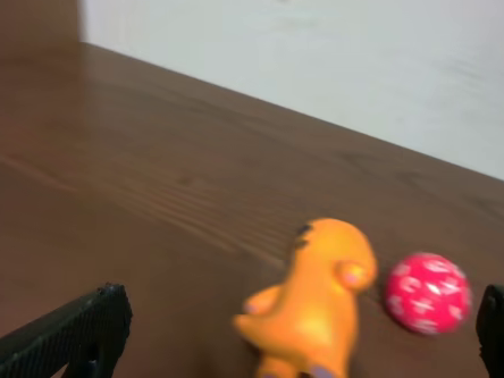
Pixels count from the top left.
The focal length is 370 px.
### Horizontally in the photo, is the path from the orange toy to the red lettered ball to the right or to the left?
right

### Is the red lettered ball less than 0.1 metres wide?
yes

